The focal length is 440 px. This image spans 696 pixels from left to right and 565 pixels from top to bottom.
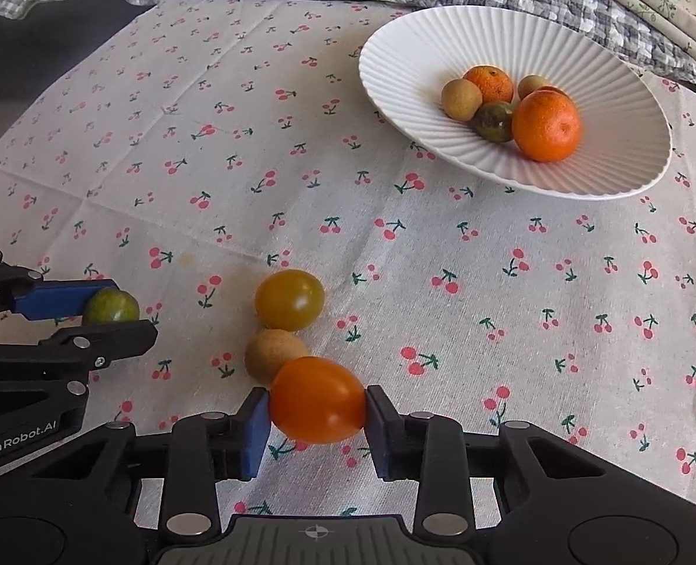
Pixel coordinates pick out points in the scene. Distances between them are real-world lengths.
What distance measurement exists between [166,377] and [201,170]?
14.0 centimetres

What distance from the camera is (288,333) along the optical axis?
0.191 meters

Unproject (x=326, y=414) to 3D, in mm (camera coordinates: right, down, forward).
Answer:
(-6, 40, 127)

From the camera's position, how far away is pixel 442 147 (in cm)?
21.4

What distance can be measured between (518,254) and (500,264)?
0.013 meters

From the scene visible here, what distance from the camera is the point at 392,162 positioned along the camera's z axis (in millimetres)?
261

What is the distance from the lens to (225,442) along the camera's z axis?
0.091 meters

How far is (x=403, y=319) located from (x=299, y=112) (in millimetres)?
173

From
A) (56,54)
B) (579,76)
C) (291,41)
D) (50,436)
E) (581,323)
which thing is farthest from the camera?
(56,54)

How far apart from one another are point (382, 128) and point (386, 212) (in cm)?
7.2

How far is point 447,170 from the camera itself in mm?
260

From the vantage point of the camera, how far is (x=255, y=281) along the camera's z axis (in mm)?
222

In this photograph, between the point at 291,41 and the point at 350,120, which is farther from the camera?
the point at 291,41

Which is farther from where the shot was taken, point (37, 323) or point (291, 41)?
point (291, 41)

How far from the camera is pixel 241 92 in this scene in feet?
1.022

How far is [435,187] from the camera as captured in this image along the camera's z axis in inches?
9.96

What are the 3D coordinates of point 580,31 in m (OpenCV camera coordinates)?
(0.219, -0.231, 0.314)

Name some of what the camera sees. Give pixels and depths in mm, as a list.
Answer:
- orange tomato (317, 400): 128 mm
- green fruit (112, 307): 180 mm
